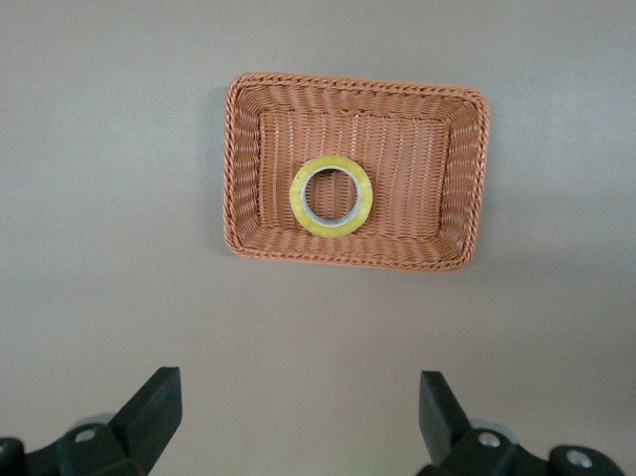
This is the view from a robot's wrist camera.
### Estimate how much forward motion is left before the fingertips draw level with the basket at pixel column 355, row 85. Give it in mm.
around 383 millimetres

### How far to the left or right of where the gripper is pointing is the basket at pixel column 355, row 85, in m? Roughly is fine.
0.05 metres to the right

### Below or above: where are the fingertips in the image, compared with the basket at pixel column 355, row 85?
below

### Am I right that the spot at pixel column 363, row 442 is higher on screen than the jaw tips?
no

